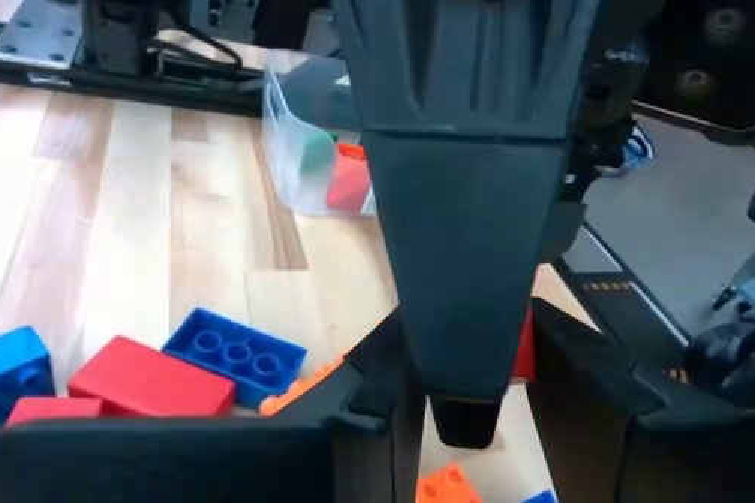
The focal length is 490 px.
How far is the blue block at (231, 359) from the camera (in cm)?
24.1
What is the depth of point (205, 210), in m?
0.353
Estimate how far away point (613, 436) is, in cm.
6.3
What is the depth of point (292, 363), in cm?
25.7
